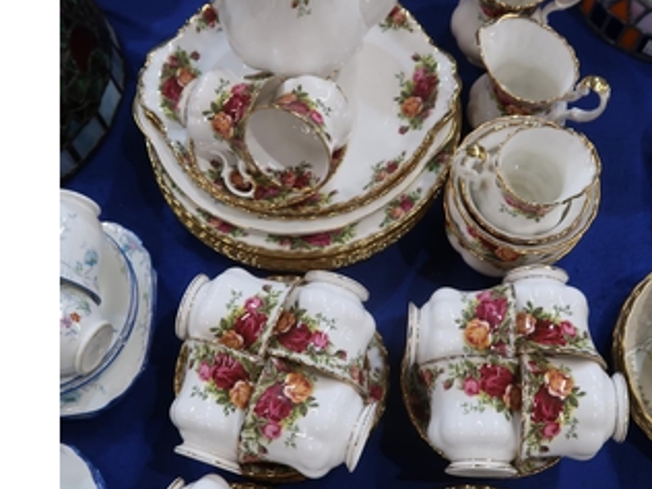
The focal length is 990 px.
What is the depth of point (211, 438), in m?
0.62
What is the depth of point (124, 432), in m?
0.72
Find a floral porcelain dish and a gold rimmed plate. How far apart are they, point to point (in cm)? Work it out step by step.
Floral porcelain dish: pixel (368, 83), depth ≈ 73.6 cm
Gold rimmed plate: pixel (650, 362), depth ≈ 70.6 cm
Gap across the image ≈ 28.8 cm
Depth gap = 73.6 - 70.6 = 3.0 cm
Total distance = sqrt(gap across the image^2 + depth gap^2) = sqrt(28.8^2 + 3.0^2) = 29.0 cm
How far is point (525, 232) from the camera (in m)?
0.69
